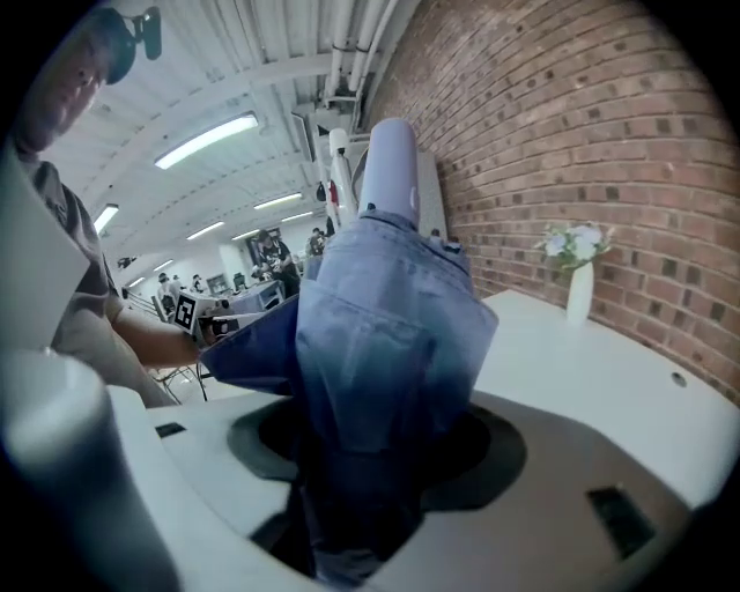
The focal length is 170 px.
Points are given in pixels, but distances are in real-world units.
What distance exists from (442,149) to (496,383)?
1160 millimetres

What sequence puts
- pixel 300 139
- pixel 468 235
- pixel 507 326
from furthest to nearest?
pixel 300 139
pixel 468 235
pixel 507 326

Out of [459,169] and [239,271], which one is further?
[239,271]

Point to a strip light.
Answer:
(208, 139)

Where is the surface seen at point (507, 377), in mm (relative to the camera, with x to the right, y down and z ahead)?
(315, 194, 328)

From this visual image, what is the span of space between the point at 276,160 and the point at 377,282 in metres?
3.944

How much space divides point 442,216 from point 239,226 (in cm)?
467.8

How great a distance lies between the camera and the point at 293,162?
263.7 centimetres

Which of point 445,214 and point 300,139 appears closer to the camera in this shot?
point 445,214

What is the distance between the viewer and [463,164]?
0.719 m

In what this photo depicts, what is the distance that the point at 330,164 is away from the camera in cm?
114.4

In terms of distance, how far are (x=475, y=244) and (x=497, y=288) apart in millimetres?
261

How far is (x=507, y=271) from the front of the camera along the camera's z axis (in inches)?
27.40

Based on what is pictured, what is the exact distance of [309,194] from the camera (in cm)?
372.0

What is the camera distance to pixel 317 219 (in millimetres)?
3955

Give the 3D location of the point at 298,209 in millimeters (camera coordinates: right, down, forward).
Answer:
(-1789, -2058, 3776)

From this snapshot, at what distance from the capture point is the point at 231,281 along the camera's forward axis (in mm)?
3951

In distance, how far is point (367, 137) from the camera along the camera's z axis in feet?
3.807
